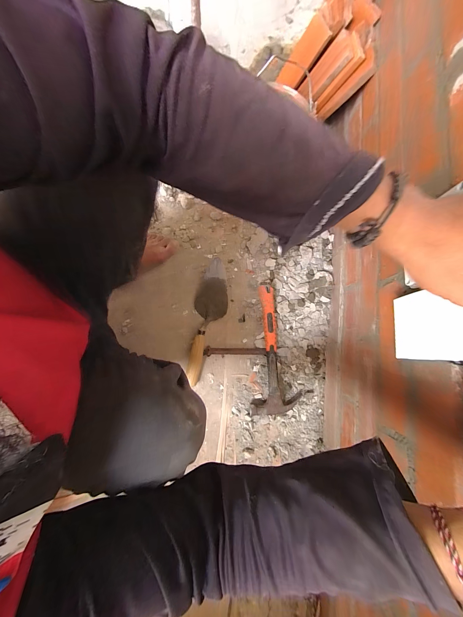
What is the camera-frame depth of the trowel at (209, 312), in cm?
59.1
